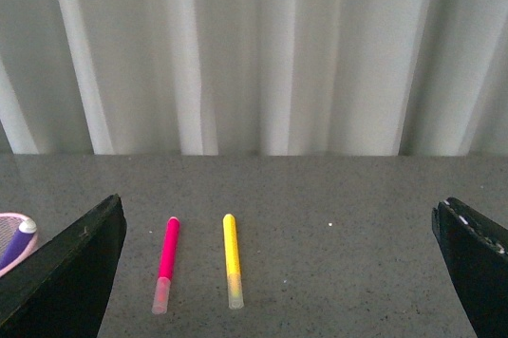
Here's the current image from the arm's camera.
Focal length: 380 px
The pink pen @ column 169, row 249 is located 39.6 cm from the end effector's fingertips.
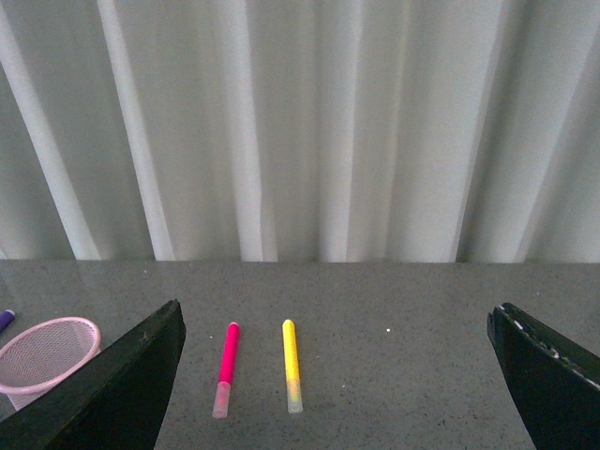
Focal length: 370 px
The yellow marker is located 38.6 cm from the end effector's fingertips.
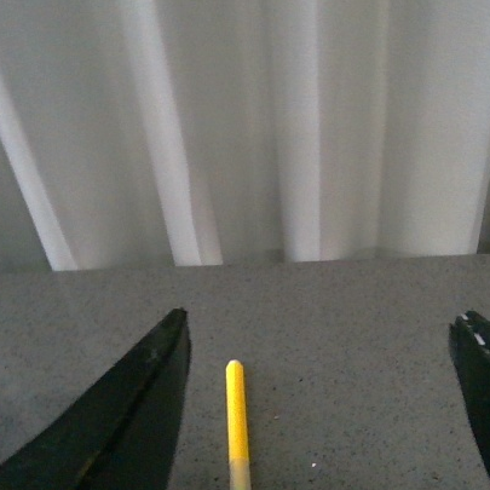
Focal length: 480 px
The yellow marker is located 37.2 cm from the end effector's fingertips.
